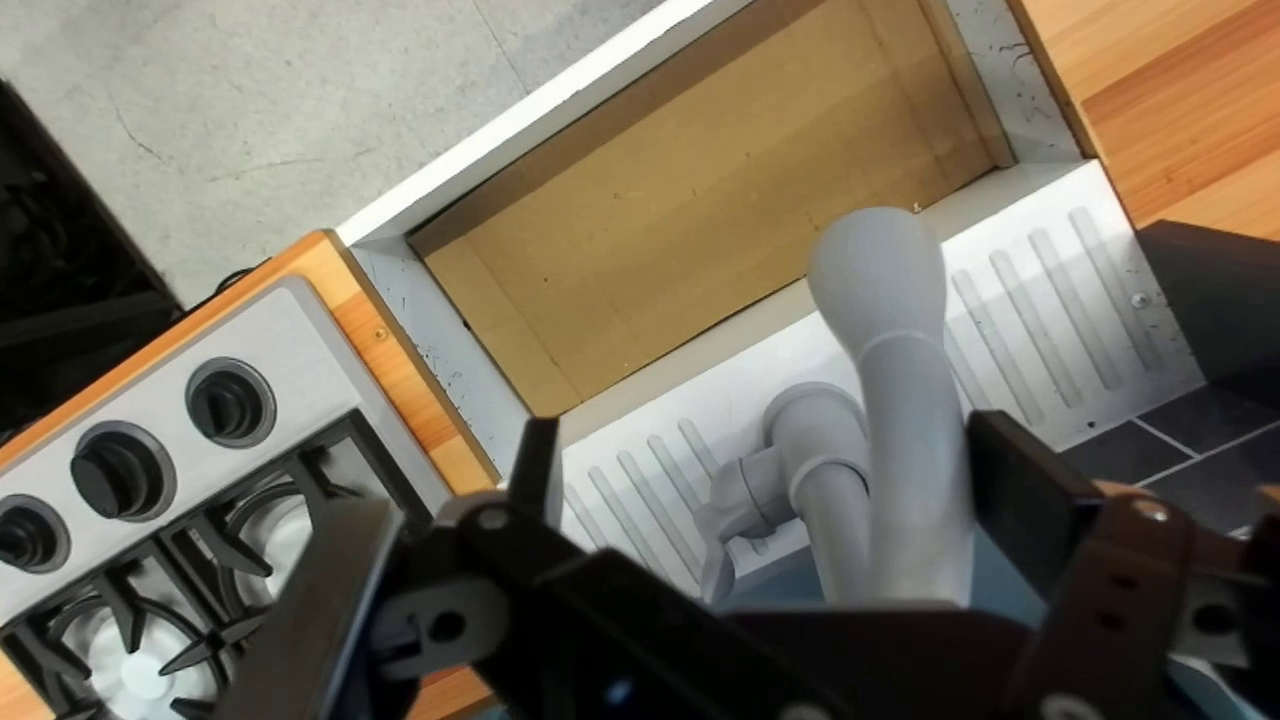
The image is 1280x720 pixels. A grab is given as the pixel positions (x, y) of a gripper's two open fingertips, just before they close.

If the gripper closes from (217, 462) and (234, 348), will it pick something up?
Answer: Yes

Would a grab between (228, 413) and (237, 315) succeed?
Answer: No

